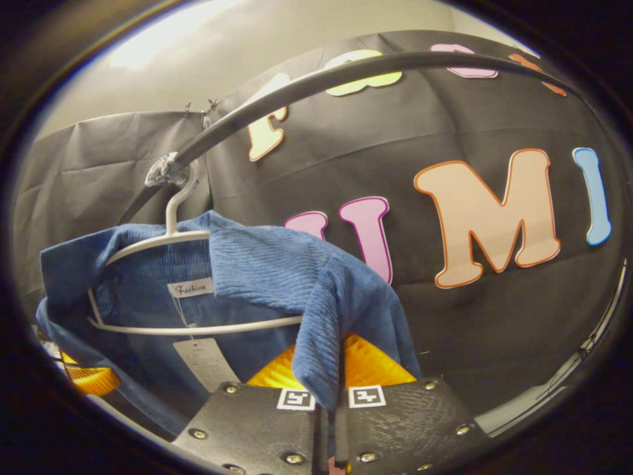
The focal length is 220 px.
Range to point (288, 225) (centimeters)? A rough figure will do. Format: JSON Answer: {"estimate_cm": 59}
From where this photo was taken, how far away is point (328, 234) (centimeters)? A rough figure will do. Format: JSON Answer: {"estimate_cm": 54}
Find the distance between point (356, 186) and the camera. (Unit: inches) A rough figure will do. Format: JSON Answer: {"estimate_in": 19}
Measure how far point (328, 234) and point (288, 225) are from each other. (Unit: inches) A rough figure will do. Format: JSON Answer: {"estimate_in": 5}
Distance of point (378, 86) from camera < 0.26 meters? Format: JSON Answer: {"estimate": false}
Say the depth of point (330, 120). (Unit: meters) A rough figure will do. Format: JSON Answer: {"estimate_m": 0.49}
